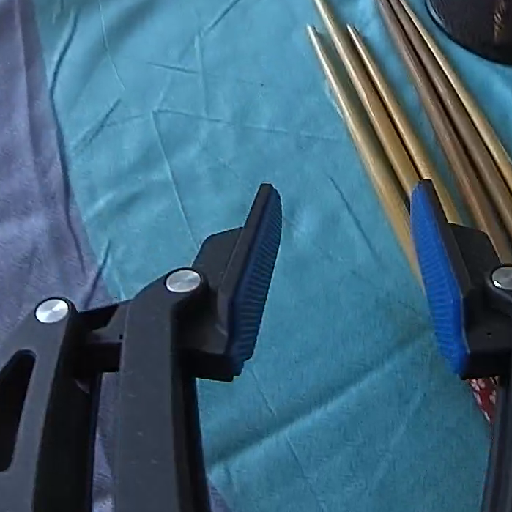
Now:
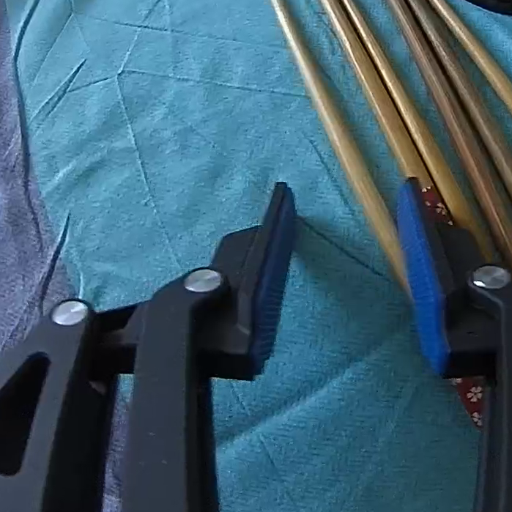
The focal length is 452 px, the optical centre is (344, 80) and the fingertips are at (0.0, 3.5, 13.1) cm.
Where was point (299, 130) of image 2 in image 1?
[322, 170]
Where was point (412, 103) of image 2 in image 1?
[421, 147]
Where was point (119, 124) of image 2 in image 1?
[156, 159]
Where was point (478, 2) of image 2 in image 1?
[482, 54]
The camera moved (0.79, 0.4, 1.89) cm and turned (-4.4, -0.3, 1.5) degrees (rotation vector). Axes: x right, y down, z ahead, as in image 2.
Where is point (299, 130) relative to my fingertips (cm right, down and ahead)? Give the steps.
Match in image 1: (322, 170)
Lens distortion: small
With the camera's turn undone = (322, 170) rotated by (4.4, 0.3, -1.5) degrees = (327, 135)
Disparity in x = 327 - 299 = 28 px
Pixels from centre = 327 - 344 = -17 px
Depth = (focal length · move right - pixels from centre · move ahead) / disparity = (452 · 0.79 - (-17) · 1.89) / 28 = (357.08 - (-32.13)) / 28 = 389.21 / 28 = 13.9 cm
Right of the camera = (x - centre x) · depth / focal length = (299 - 344) · 13.9 / 452 = -1.4 cm
Down from the camera = (y - centre y) · depth / focal length = (130 - 80) · 13.9 / 452 = 1.5 cm
From the fingertips = (right, down, depth) - fingertips = (-1.4, 1.5, 13.9) - (0.0, 3.5, 13.1) = (-1.4, -2.0, 0.8) cm
Would closing now pinch that exact spot? maybe
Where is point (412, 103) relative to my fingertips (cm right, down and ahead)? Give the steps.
Match in image 1: (421, 147)
Lens distortion: too large to triangulate
Depth by eye ≈ 15.0 cm
Right of the camera = (x - centre x) · depth / focal length = (412 - 344) · 15.0 / 452 = 2.3 cm
Down from the camera = (y - centre y) · depth / focal length = (103 - 80) · 15.0 / 452 = 0.8 cm
From the fingertips = (right, down, depth) - fingertips = (2.3, 0.8, 15.0) - (0.0, 3.5, 13.1) = (2.3, -2.7, 1.9) cm
Would closing now pinch that exact spot? no
